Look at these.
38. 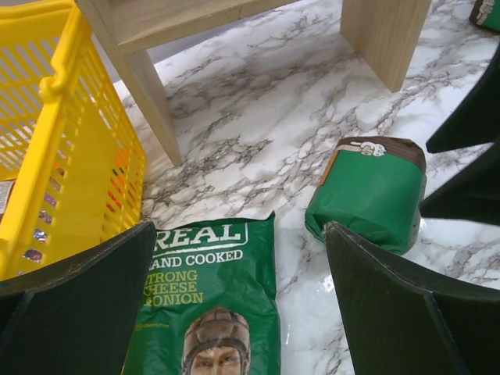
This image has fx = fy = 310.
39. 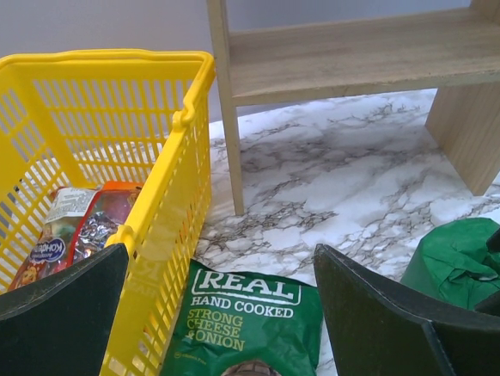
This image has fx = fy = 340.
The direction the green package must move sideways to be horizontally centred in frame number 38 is left.
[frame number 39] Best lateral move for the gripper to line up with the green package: right.
